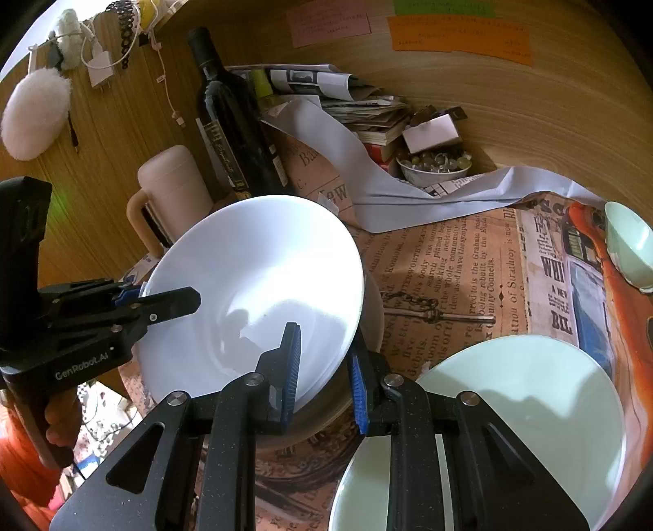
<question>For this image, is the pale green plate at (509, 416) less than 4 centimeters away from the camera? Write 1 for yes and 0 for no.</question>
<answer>0</answer>
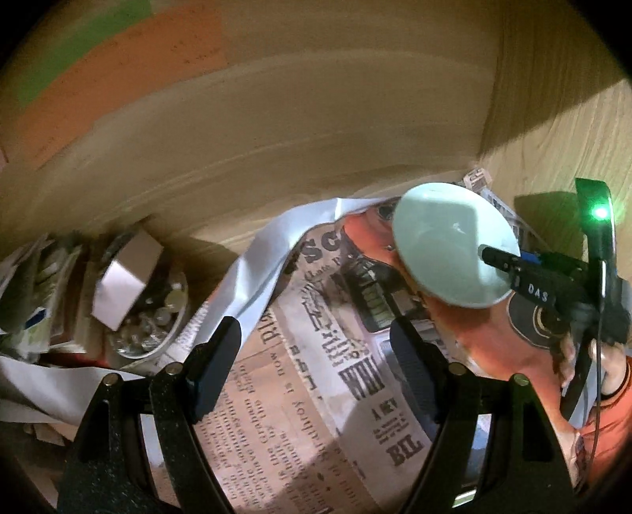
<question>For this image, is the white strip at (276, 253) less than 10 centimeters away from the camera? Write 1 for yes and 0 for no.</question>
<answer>0</answer>
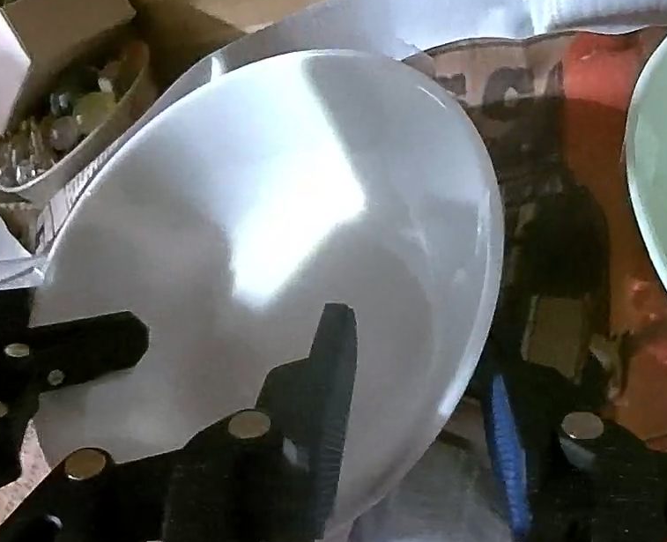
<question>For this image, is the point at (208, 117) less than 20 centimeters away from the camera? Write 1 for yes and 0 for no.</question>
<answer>1</answer>
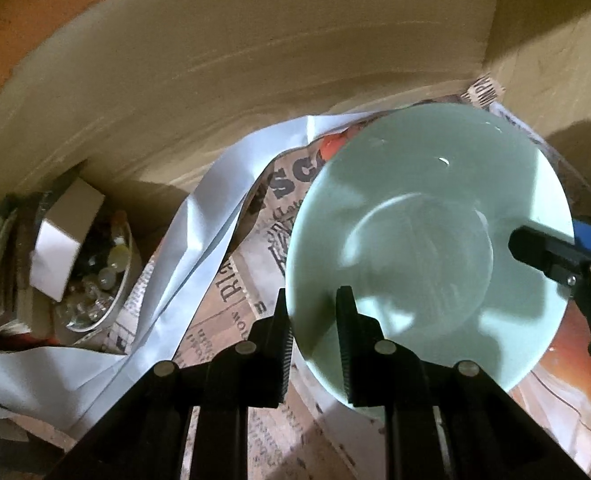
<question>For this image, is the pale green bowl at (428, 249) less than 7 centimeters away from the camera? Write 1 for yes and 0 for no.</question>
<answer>0</answer>
